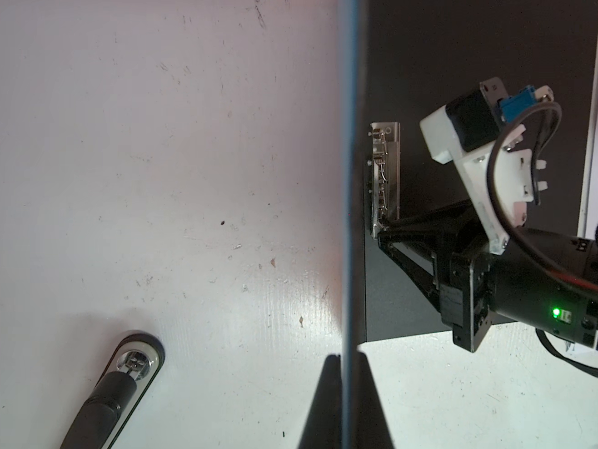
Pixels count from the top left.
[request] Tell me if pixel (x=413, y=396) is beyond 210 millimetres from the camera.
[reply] Yes.
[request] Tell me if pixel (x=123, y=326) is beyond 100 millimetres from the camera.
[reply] Yes.
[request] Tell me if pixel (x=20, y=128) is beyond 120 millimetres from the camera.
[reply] Yes.
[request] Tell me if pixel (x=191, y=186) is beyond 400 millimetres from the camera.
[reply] No.
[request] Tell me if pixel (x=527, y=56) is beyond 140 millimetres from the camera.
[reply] Yes.
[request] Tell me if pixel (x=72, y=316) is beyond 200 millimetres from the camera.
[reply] Yes.
